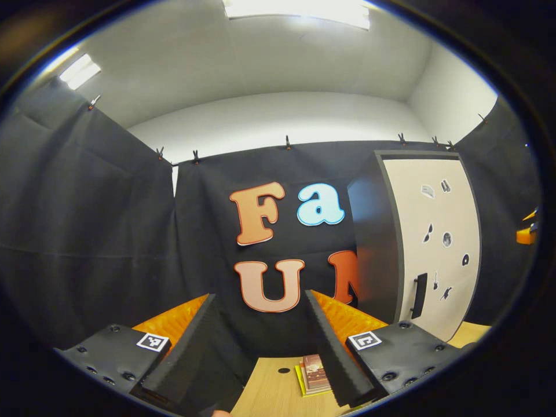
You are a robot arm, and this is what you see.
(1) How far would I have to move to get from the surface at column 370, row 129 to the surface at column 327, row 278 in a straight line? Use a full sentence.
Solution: From the surface at column 370, row 129 to the surface at column 327, row 278 it is 1520 millimeters.
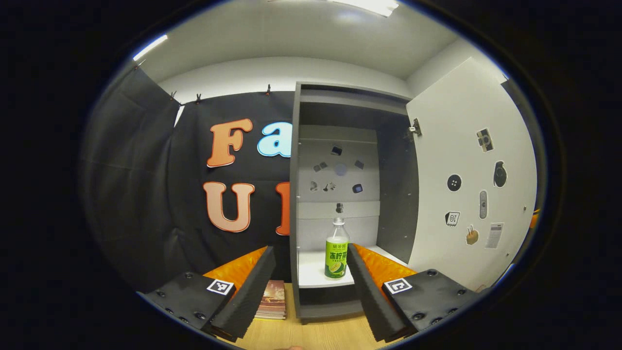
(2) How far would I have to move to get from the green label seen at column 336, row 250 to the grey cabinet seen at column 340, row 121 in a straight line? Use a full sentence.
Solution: From the green label seen at column 336, row 250 to the grey cabinet seen at column 340, row 121 it is 508 millimeters.
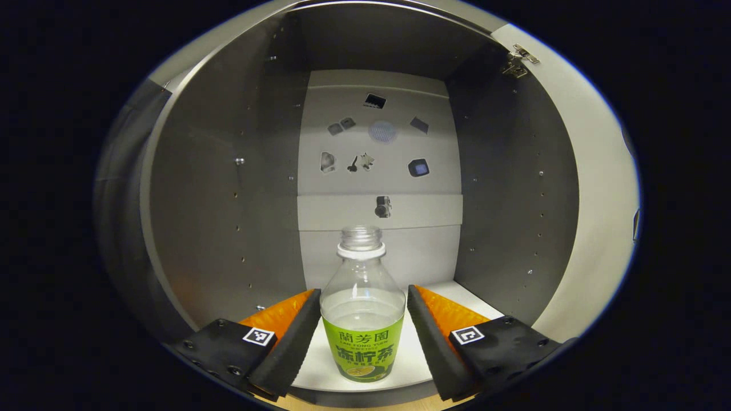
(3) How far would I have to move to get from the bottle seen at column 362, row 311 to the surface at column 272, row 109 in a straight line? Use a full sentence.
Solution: From the bottle seen at column 362, row 311 to the surface at column 272, row 109 it is 290 millimeters.
